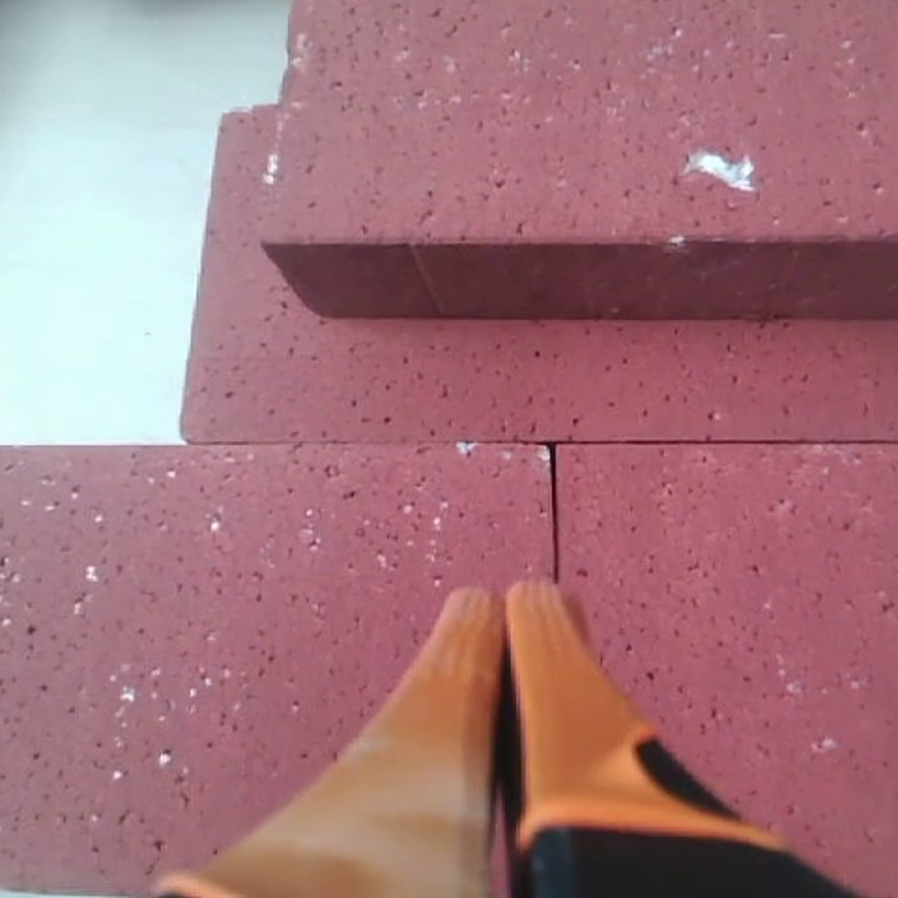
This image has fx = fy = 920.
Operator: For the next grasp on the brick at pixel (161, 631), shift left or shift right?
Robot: left
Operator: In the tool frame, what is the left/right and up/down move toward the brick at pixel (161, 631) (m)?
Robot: left: 0.094 m, down: 0.074 m
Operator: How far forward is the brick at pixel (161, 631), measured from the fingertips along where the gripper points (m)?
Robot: 0.116 m
